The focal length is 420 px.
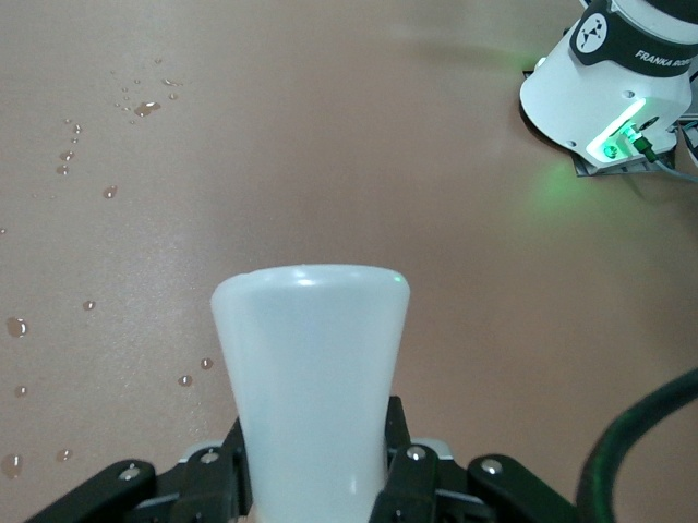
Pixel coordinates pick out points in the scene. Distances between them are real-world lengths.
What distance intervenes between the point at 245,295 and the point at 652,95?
0.53m

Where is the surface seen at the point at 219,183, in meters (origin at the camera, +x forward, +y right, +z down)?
(0.406, -0.127, -0.077)

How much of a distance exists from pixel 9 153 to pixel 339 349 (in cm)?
41.0

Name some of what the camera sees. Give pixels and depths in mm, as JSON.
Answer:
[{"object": "sauce bottle", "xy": [311, 380], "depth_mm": 126}]

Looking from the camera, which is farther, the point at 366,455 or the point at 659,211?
the point at 659,211

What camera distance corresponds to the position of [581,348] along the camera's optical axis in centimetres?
40.4

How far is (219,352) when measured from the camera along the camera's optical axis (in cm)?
33.4

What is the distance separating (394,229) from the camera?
0.42 m

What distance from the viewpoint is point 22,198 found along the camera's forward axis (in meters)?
0.36

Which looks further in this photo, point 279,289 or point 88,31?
point 88,31

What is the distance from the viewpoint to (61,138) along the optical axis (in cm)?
39.2

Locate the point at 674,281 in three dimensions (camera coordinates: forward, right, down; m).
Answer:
(0.469, 0.363, 0.021)

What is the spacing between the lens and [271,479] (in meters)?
0.13

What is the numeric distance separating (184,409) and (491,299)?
286 mm

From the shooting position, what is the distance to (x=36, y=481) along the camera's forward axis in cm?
27.3

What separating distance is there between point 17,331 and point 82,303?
45 millimetres

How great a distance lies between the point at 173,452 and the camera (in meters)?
0.29

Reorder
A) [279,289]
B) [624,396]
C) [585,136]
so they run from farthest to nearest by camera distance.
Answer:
1. [585,136]
2. [624,396]
3. [279,289]
